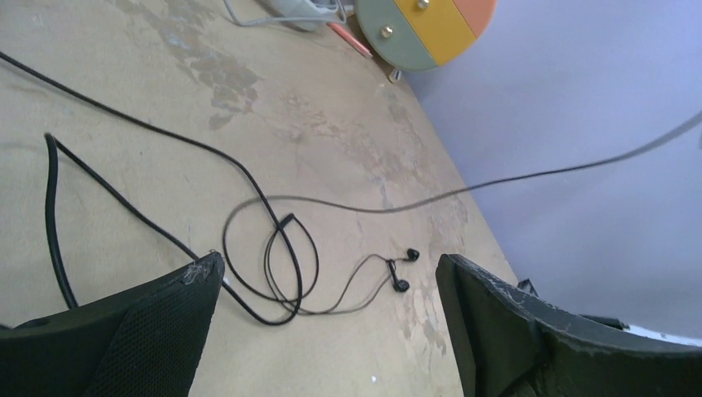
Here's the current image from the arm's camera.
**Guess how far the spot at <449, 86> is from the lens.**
32.1 inches.

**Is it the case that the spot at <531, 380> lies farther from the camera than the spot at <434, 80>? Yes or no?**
No.

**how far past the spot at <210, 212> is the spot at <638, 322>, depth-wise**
15.7 inches.

